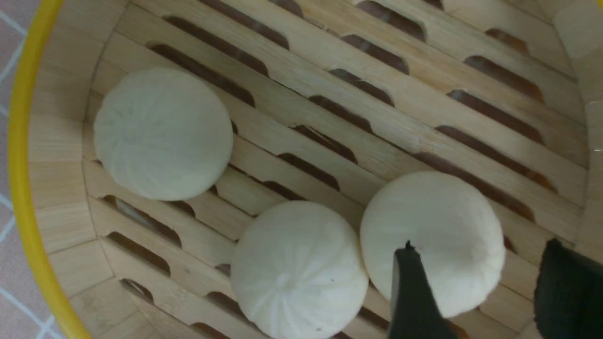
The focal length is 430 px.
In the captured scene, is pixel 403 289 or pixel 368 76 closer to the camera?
pixel 403 289

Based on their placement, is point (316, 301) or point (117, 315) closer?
point (316, 301)

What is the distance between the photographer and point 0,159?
22.6 centimetres

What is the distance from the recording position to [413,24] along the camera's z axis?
17.1 centimetres

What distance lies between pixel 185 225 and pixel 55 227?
0.161 ft

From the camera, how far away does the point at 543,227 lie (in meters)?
0.165

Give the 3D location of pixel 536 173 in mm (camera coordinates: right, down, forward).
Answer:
(87, -2, 165)

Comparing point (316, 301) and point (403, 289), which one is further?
point (316, 301)

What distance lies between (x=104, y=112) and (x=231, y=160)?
0.169 ft

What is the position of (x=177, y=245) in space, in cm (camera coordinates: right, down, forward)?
(-5.8, 3.0, 18.8)

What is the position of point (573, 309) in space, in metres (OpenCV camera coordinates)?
(0.057, 0.028, 0.092)

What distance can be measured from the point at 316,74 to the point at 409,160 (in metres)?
0.052

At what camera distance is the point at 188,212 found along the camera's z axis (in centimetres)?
18.9

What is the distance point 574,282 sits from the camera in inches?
3.60

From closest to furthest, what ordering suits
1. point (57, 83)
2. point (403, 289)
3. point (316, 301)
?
1. point (403, 289)
2. point (316, 301)
3. point (57, 83)

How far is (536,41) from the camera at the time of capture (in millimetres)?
160

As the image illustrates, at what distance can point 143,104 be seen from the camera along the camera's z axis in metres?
0.149

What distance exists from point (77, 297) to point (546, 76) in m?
0.197

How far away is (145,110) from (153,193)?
0.030 m

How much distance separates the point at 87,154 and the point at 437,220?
149 mm

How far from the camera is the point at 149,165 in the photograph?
0.489 feet

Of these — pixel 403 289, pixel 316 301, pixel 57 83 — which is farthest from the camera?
pixel 57 83

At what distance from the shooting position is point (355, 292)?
0.149 metres
